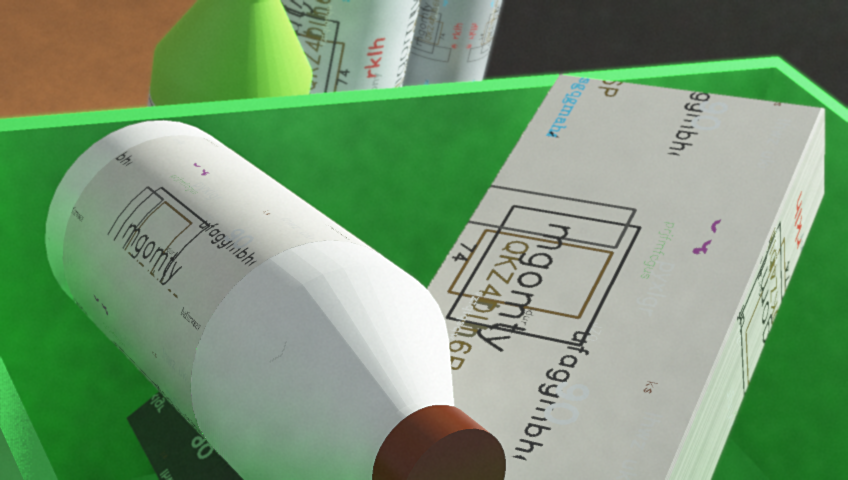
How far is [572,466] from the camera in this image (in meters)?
0.419

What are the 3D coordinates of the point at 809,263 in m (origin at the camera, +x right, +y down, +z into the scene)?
(0.164, 0.010, 0.653)

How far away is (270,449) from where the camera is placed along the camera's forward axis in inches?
15.06

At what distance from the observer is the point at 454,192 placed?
60.6 centimetres

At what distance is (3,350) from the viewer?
0.542 meters

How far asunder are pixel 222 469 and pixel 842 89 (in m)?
0.761

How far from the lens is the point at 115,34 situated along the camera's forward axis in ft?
7.424

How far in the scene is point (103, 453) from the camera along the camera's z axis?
59.4cm

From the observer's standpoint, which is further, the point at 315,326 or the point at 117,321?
the point at 117,321

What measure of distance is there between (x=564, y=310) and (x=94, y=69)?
1793 millimetres

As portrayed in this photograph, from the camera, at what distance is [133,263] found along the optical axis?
0.429m

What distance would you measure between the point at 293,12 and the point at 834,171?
0.268m

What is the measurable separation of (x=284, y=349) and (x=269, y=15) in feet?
0.937

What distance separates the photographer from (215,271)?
1.322ft

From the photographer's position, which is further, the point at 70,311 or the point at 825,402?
the point at 825,402

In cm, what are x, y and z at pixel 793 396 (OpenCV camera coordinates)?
(16.2, 6.9, 67.1)

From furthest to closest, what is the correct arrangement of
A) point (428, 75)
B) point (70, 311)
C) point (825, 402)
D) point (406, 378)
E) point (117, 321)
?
point (428, 75) > point (825, 402) > point (70, 311) > point (117, 321) > point (406, 378)
